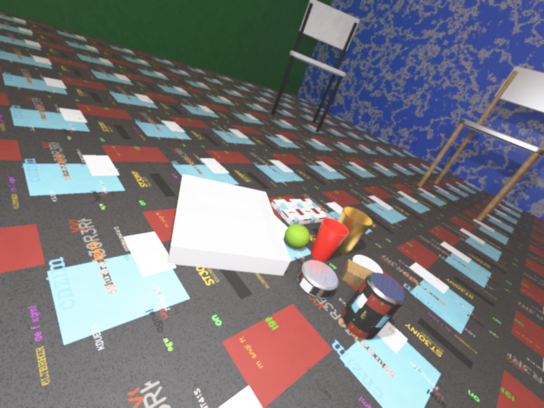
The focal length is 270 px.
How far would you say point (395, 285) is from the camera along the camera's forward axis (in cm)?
50.0

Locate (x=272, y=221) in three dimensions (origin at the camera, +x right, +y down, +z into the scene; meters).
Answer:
(0.001, 0.044, 0.685)

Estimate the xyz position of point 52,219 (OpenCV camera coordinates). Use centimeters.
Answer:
(-40.3, 2.9, 49.2)

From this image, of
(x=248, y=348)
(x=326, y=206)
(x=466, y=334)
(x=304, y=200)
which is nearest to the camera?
(x=248, y=348)

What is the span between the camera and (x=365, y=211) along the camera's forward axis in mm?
1070

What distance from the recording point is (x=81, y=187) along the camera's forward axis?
0.597m

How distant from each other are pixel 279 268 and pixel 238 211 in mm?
227

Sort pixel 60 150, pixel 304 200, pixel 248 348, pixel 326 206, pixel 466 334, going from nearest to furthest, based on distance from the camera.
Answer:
1. pixel 248 348
2. pixel 466 334
3. pixel 60 150
4. pixel 304 200
5. pixel 326 206

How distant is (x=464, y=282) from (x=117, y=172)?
1072 millimetres

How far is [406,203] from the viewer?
1349 millimetres

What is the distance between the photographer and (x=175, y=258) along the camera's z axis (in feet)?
1.632

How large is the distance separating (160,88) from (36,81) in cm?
65.4

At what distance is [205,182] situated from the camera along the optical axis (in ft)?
2.411

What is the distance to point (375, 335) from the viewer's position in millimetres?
511

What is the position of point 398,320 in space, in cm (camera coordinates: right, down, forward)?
(27.8, 25.5, 58.9)

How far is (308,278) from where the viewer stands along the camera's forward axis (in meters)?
0.552

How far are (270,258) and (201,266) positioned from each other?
13.7 centimetres

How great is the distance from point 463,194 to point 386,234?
155.6 centimetres

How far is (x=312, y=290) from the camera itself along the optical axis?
549 mm

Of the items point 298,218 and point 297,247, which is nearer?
point 297,247

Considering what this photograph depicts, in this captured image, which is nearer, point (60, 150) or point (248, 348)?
point (248, 348)

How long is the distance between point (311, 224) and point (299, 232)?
180mm
